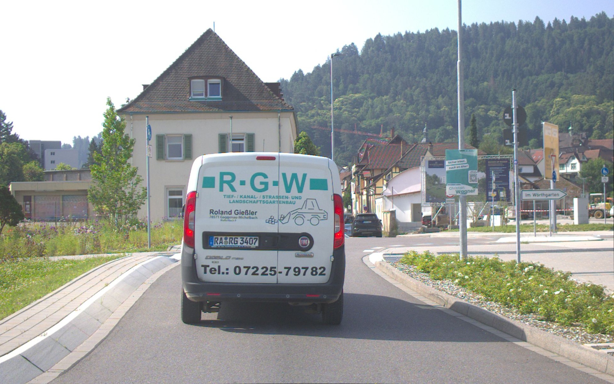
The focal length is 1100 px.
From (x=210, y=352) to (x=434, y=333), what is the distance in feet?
9.15

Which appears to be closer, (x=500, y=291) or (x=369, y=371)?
(x=369, y=371)

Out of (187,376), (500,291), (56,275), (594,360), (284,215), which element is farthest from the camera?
(56,275)

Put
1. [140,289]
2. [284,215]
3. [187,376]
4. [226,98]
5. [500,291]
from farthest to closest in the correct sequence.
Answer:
[226,98] > [140,289] > [500,291] > [284,215] > [187,376]

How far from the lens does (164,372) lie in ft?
28.6

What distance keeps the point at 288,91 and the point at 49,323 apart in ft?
213

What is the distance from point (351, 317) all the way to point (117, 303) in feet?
10.2

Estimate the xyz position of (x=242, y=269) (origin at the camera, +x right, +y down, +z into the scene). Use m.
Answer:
(-0.62, 0.81, 10.97)

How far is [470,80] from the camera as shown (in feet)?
66.5

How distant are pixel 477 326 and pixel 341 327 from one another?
159 cm

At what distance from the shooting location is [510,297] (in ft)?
44.9

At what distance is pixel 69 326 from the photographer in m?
10.3

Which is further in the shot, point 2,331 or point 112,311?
point 112,311

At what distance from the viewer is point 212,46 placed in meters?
77.0

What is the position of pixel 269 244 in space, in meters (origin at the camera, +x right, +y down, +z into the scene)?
(-0.35, 0.56, 10.84)

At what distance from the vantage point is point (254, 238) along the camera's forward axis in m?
11.0

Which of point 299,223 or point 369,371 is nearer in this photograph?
point 369,371

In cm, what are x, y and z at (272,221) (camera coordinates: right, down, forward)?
(-32, 33, 1102)

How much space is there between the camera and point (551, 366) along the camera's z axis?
9290 millimetres

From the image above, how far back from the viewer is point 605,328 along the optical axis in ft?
34.8

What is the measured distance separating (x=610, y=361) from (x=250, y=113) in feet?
215

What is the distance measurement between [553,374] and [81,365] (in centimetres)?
384

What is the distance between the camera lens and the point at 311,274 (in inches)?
435
